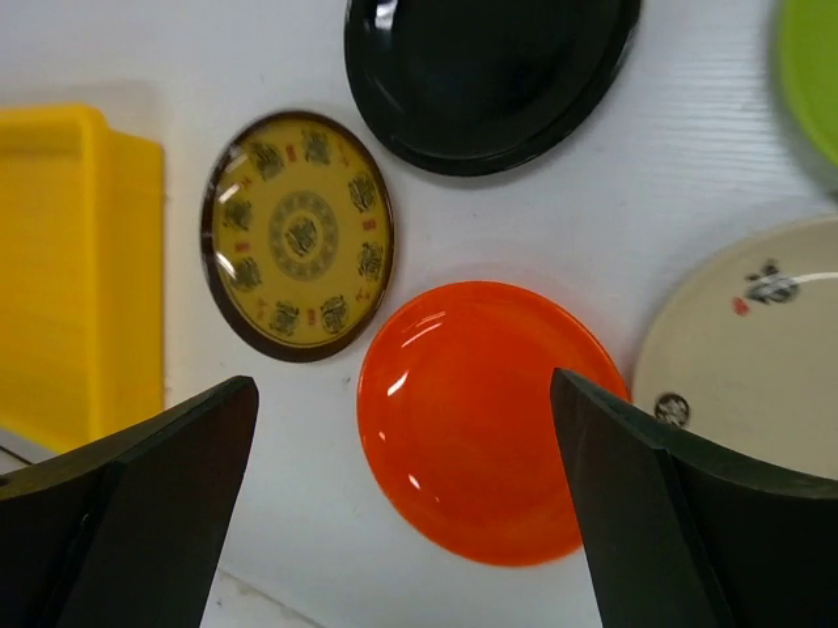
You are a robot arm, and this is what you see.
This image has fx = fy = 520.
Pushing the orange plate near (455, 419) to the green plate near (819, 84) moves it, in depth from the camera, closer
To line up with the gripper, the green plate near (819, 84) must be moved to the left in this image.
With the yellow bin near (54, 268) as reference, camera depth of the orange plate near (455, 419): closer.
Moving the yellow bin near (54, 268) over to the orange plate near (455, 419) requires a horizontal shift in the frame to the right.
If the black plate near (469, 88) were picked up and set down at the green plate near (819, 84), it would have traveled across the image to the right.
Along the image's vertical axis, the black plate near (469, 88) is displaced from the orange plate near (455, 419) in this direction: up.
